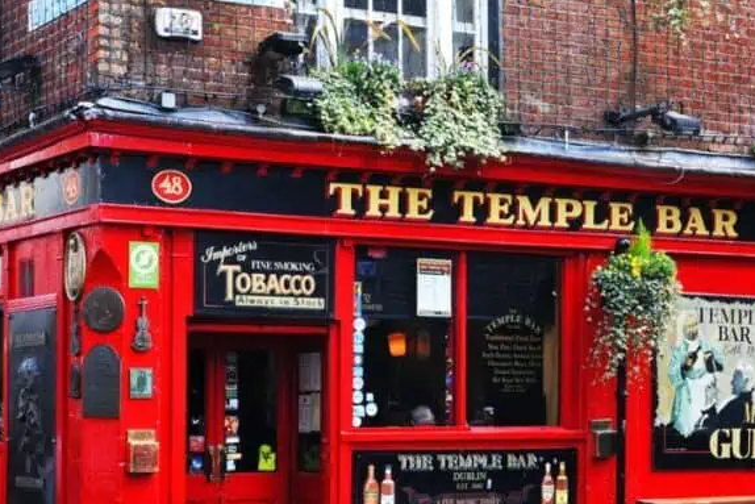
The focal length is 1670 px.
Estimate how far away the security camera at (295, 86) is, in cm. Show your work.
Edges: (274, 83), (323, 89)
Actual size ~ 39.1 cm
Size in pixels = sqrt((323 - 274)**2 + (89 - 83)**2) = 49 px
Distance from the camera = focal length * actual size / size in pixels = 1670 * 39.1 / 49 = 1332.6 cm
